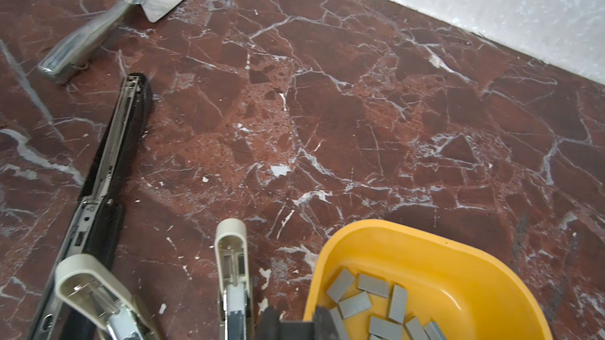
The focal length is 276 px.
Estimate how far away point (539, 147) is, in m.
0.35
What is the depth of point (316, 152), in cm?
31.5
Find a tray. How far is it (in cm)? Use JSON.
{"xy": [441, 243], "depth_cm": 21.0}
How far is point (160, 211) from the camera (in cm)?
26.7
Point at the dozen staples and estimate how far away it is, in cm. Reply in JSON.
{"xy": [384, 328], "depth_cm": 23.0}
